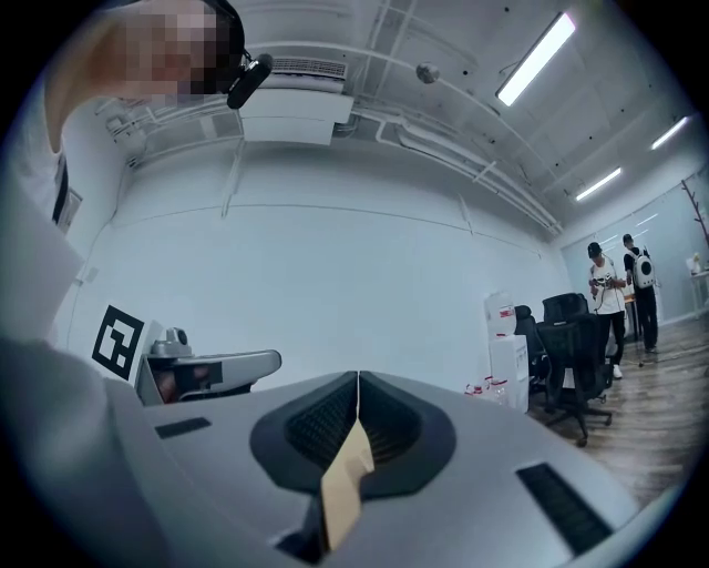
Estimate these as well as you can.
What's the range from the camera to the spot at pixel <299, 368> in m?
Roughly 0.97 m.
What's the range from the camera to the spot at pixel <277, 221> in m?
Roughly 1.19 m.
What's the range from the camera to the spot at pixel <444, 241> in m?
Roughly 1.60 m.
